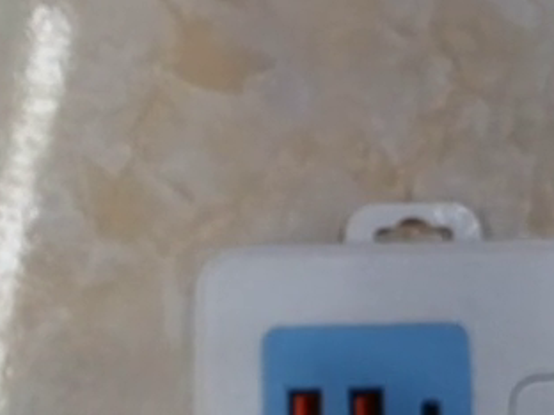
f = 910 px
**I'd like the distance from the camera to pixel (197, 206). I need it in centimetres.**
Roughly 18.3 cm

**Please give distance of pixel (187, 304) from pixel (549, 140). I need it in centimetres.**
Roughly 8.1 cm

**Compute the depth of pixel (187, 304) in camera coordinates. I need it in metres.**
Roughly 0.179 m

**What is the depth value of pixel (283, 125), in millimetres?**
Roughly 185 mm

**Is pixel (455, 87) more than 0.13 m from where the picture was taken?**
Yep

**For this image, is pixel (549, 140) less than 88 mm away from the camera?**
Nope

